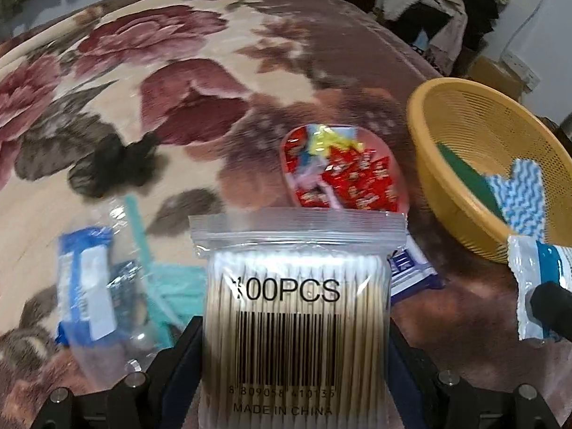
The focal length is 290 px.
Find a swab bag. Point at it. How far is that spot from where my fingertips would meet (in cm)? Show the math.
Where the fingertips would meet: at (295, 324), depth ≈ 13.1 cm
Swab bag: at (297, 339), depth ≈ 9.3 cm
Ahead = object depth - fingertip depth = 9.3 - 13.1 = -3.8 cm
Right of the fingertips ≈ 0.1 cm
Down from the fingertips ≈ -0.5 cm
Straight-line distance = √(ahead² + right² + down²) = √((-3.8)² + 0.1² + (-0.5)²) = 3.8 cm
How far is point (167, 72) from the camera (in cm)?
38.8
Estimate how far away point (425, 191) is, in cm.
29.3
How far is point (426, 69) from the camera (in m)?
0.486
